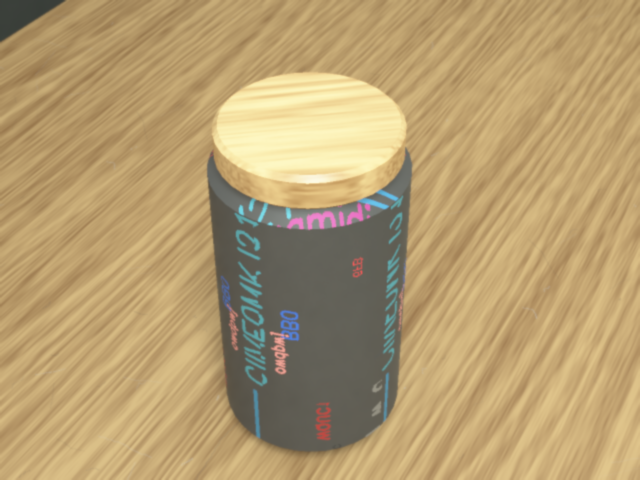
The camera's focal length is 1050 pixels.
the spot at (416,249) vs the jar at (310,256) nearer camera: the jar at (310,256)
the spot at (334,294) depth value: 39.3 centimetres
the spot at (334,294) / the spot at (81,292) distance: 19.3 centimetres
